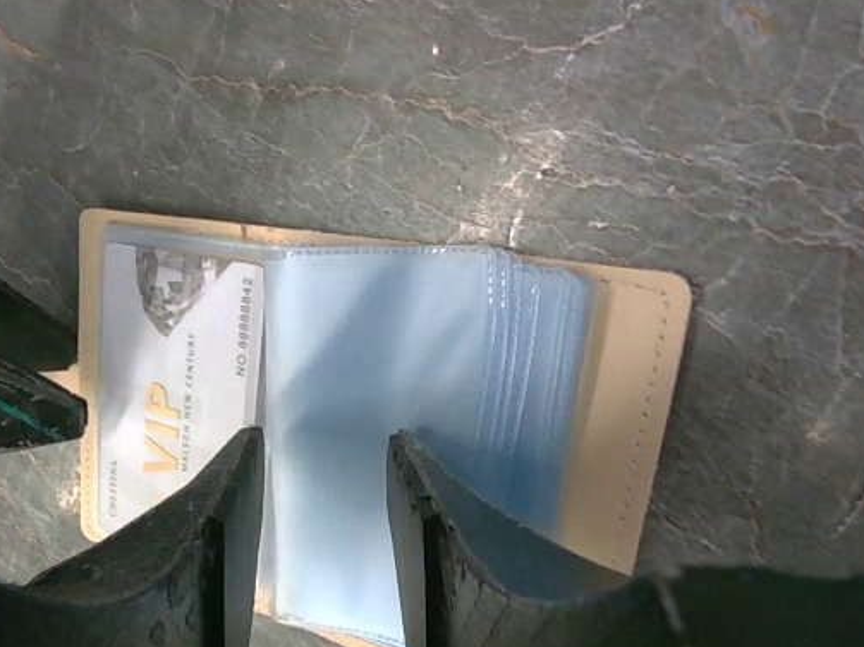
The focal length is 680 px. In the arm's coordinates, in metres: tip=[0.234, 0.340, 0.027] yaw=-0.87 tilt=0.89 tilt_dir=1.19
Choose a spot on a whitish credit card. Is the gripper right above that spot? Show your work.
Whitish credit card: at (182, 316)
Where the gripper would land: (352, 433)
Offset right in the picture: about -0.052 m
Offset up in the picture: about 0.027 m
Picture right, in the arm's axes = (cos(yaw), sin(yaw)) = (cos(-0.87), sin(-0.87)) = (0.645, -0.764)
Picture up, in the arm's axes = (-sin(yaw), cos(yaw)) = (0.764, 0.645)
Move = offset right * picture right + offset up * picture up = -0.052 * (0.645, -0.764) + 0.027 * (0.764, 0.645) = (-0.013, 0.057) m
New position = tip + move = (0.234, 0.340) + (-0.013, 0.057) = (0.221, 0.397) m
Length of the move = sqrt((-0.013)^2 + 0.057^2) = 0.058 m
Lined up (within 0.02 m)? 0.058 >= 0.02, so no
